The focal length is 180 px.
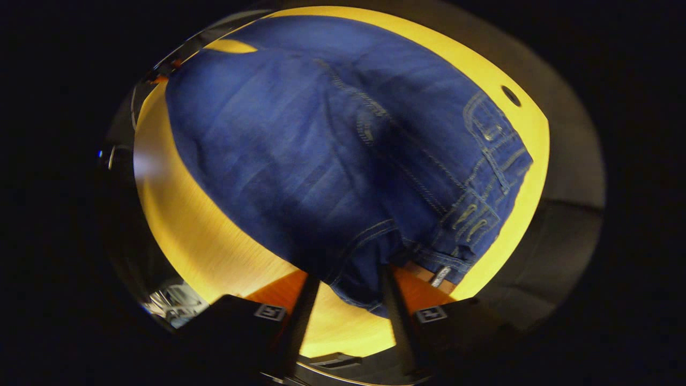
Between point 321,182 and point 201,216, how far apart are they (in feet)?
0.39

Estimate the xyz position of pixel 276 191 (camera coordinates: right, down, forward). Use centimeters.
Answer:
(-4.8, -0.5, 11.5)

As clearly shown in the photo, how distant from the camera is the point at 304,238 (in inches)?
4.57

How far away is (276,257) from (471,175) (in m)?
0.18

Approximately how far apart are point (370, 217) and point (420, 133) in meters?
0.08

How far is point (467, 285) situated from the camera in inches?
5.17

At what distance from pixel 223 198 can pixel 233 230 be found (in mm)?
31

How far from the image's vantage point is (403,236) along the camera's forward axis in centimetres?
11.8

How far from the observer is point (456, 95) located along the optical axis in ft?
0.38

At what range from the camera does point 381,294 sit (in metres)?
0.11

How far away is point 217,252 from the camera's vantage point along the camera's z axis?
0.12 m

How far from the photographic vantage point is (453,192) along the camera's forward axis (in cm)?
11.6

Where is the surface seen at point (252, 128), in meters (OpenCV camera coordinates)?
(-0.072, -0.061, 0.110)

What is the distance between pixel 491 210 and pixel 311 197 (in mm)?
156

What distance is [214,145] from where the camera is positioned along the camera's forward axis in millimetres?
110

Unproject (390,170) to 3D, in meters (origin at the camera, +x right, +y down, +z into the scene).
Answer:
(0.034, -0.022, 0.119)

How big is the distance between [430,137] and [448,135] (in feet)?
0.07

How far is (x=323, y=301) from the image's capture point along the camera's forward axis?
0.12 metres
